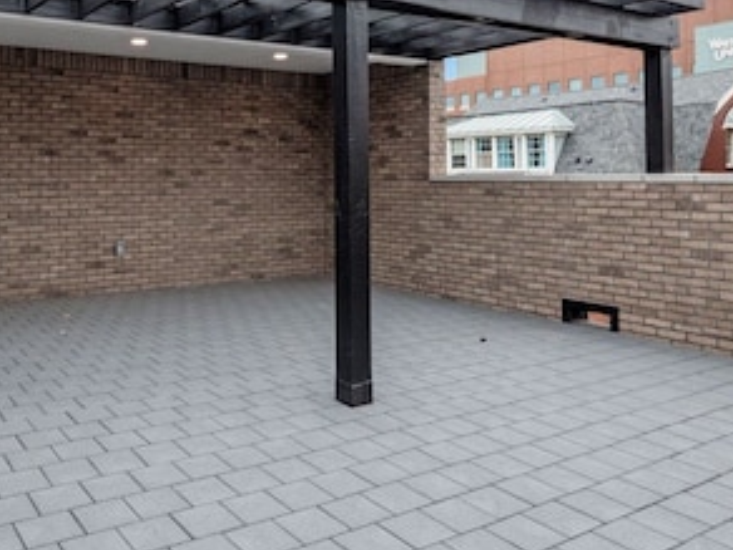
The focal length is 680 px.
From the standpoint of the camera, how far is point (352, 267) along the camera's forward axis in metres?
4.69

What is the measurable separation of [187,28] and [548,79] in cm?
4195

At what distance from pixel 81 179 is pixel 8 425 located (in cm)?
481

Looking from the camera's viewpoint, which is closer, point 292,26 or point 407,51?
point 292,26

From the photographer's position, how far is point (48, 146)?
7.69 m

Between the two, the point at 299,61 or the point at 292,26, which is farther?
the point at 299,61

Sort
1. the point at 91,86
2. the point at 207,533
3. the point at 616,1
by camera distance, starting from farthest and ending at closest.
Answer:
1. the point at 91,86
2. the point at 616,1
3. the point at 207,533

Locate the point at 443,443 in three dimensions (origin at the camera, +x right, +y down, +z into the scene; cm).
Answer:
(38, 91, 416)

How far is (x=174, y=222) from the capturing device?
8954mm

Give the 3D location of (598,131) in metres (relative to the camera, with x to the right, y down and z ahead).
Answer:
(7.25, -4.79, 23.46)

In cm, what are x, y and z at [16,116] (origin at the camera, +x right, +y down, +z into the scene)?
(-422, -188, 739)

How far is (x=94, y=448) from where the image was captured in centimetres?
373

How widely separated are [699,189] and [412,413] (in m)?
3.50

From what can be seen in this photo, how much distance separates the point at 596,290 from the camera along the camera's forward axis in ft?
23.8

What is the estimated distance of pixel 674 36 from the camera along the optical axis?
24.6 feet

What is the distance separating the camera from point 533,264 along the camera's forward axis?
7.79m

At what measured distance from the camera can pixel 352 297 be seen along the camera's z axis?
4704 mm

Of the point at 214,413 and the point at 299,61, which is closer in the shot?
the point at 214,413

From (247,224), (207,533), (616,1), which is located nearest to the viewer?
(207,533)

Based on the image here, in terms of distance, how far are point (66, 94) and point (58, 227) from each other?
1.68 m

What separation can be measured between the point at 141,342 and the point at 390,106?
5123 millimetres

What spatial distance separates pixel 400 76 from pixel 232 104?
2.39 meters

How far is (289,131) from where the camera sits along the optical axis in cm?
1005
